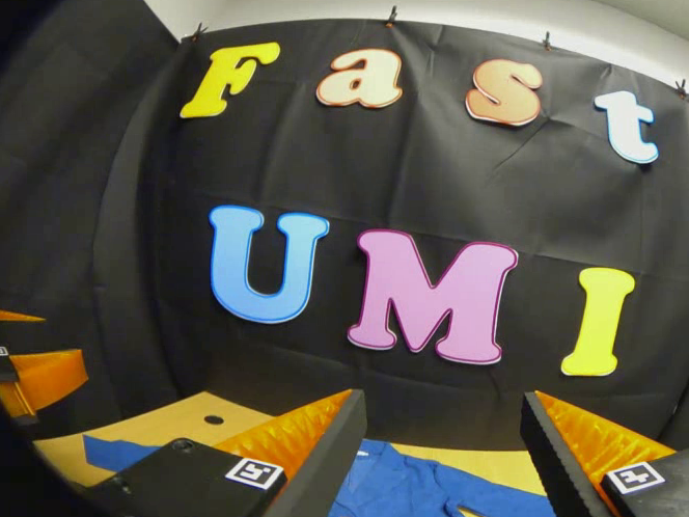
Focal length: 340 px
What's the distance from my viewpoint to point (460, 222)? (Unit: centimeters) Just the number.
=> 65.9
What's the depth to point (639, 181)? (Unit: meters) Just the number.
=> 0.561
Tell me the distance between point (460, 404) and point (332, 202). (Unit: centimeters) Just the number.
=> 59.7
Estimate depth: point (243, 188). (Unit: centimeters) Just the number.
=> 78.6
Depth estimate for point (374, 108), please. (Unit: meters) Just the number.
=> 0.735
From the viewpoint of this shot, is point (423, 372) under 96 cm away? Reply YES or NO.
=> YES
